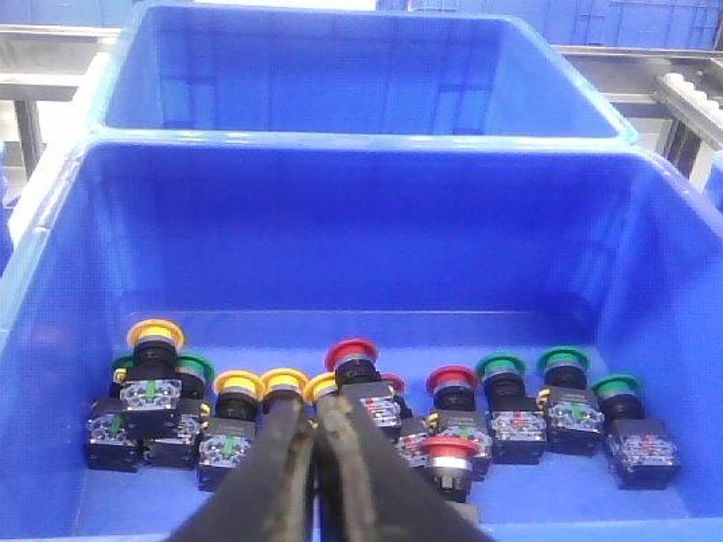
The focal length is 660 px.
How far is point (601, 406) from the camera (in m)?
0.483
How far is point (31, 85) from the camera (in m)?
1.072
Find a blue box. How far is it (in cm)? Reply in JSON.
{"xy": [247, 73], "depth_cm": 76.4}
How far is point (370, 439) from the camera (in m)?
0.105
